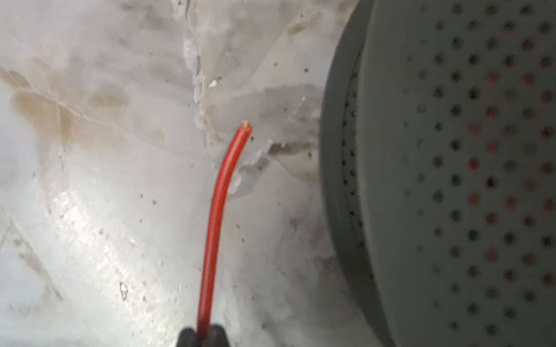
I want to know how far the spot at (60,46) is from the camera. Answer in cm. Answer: 15.1
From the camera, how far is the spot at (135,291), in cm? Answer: 15.5
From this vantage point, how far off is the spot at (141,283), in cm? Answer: 15.5
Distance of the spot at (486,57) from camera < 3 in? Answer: No.
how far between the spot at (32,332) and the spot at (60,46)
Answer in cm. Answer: 10.6
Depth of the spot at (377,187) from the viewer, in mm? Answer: 91
